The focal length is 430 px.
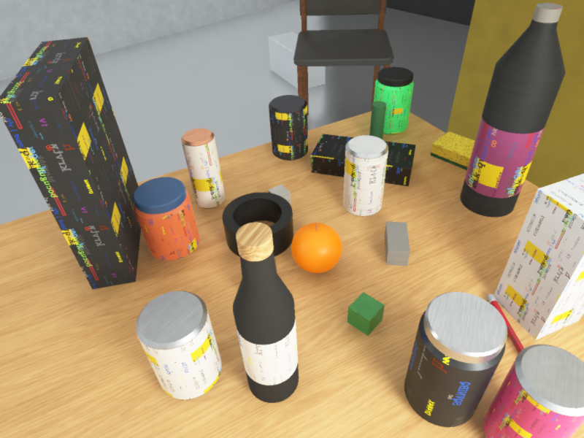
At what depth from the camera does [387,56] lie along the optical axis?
1848 millimetres

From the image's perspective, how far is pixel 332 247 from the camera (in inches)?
23.20

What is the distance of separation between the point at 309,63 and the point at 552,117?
1157 millimetres

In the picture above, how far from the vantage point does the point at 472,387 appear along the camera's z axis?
0.395m

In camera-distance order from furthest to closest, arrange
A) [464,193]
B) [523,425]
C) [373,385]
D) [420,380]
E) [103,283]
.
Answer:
[464,193], [103,283], [373,385], [420,380], [523,425]

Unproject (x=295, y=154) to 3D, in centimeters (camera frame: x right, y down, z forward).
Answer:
(0.7, -12.9, 85.0)

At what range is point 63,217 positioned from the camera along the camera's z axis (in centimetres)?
53.5

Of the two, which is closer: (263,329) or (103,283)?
(263,329)

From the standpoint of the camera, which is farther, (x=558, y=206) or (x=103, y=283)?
(x=103, y=283)

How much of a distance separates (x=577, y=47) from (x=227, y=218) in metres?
0.751

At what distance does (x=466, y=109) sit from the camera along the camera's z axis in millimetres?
1120

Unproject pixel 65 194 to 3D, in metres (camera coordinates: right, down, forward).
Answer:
(-0.273, -0.030, 0.515)

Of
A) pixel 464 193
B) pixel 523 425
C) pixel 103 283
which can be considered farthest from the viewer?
pixel 464 193

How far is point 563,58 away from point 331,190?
0.550 m

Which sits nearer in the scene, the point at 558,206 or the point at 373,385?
the point at 558,206

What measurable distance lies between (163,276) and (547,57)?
604 mm

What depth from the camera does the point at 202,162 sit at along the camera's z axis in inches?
27.07

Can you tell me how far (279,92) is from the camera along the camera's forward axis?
8.884ft

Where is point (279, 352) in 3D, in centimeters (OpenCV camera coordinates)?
(-1.2, 13.2, 42.1)

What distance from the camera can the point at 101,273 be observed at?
60.5 centimetres

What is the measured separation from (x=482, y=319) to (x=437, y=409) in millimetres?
110

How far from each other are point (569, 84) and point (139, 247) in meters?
0.885

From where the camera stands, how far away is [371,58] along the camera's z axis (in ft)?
6.048
